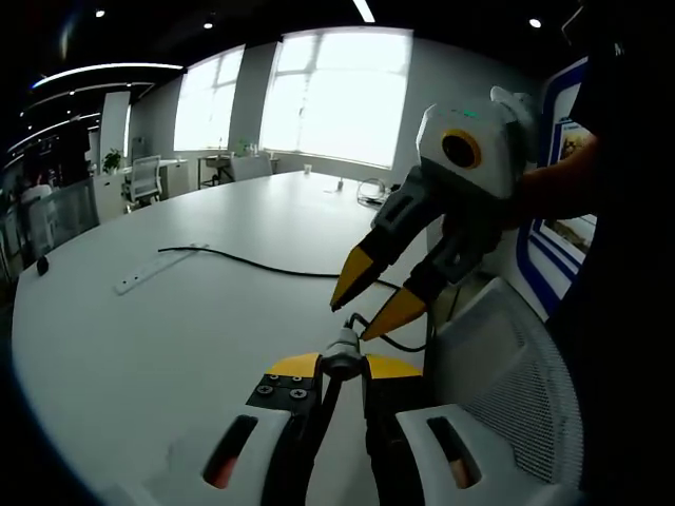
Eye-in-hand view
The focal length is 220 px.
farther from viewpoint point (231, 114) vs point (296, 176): Point (231, 114).
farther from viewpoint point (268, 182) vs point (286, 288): Point (268, 182).
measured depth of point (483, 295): 30.1 cm.
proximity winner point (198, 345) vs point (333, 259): Point (198, 345).
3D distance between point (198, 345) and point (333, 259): 38.8 cm.
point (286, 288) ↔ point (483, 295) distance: 36.6 cm.
